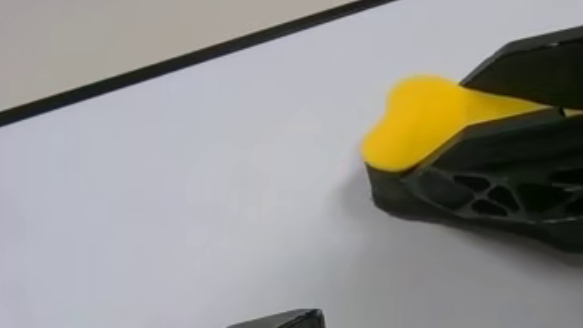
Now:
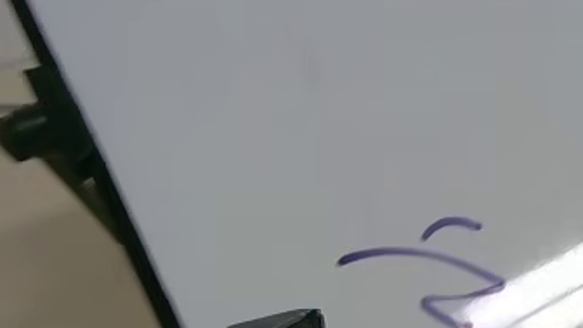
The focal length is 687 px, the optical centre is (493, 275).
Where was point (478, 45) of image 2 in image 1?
[416, 315]
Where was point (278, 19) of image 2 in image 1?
[156, 313]
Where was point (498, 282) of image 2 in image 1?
out of view
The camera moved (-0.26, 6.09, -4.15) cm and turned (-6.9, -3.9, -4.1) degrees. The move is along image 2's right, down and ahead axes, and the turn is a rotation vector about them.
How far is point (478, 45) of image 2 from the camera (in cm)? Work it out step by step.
In image 1: (416, 315)
Lens distortion: small
Corrected for the turn = (416, 315) rotated by (6.9, 3.9, 4.1) degrees = (463, 228)
Disparity in y = 228 − 45 = 183 px
Pixels from centre = 228 − 275 = -47 px
Depth = (focal length × move down − pixels from centre × move ahead) / disparity = (687 × 6.09 − (-47) × (-4.15)) / 183 = (4183.83 − 195.05) / 183 = 3988.78 / 183 = 21.8 cm
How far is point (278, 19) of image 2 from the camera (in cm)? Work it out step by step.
In image 1: (156, 313)
Lens distortion: small
Corrected for the turn = (156, 313) rotated by (6.9, 3.9, 4.1) degrees = (213, 208)
Disparity in y = 208 − 19 = 189 px
Pixels from centre = 208 − 275 = -67 px
Depth = (focal length × move down − pixels from centre × move ahead) / disparity = (687 × 6.09 − (-67) × (-4.15)) / 189 = (4183.83 − 278.05) / 189 = 3905.78 / 189 = 20.7 cm
